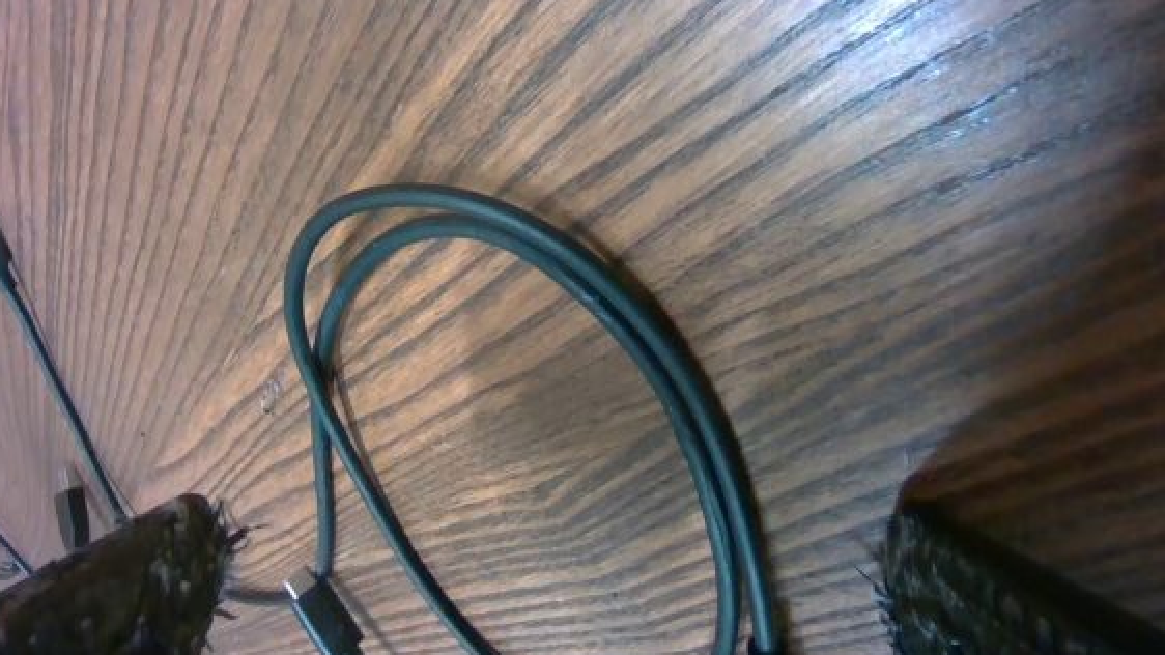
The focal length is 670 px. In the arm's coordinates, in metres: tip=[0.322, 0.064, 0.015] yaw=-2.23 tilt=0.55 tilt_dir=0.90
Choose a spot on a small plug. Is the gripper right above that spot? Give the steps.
Small plug: at (334, 633)
Spot straight below the gripper: (650, 432)
Error right in the picture ≈ -0.103 m
Error up in the picture ≈ -0.117 m
Picture right, in the arm's axes = (cos(yaw), sin(yaw)) = (cos(-2.23), sin(-2.23)) = (-0.612, -0.790)
Picture up, in the arm's axes = (-sin(yaw), cos(yaw)) = (0.790, -0.612)
Move = error right × picture right + error up × picture up = -0.103 × (-0.612, -0.790) + (-0.117) × (0.790, -0.612) = (-0.029, 0.153) m
Goal = tip + move = (0.322, 0.064) + (-0.029, 0.153) = (0.293, 0.217) m
Length of the move = √((-0.029)² + 0.153²) = 0.156 m
Lined up (within 0.02 m)? 0.156 ≥ 0.02, so no
